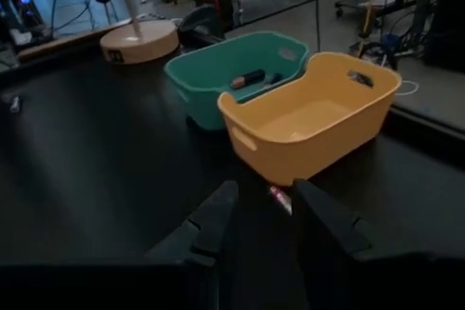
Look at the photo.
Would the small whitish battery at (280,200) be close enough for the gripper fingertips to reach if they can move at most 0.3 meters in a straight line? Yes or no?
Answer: Yes
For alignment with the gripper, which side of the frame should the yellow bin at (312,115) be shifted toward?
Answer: Left
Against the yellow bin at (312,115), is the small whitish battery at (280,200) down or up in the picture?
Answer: Down
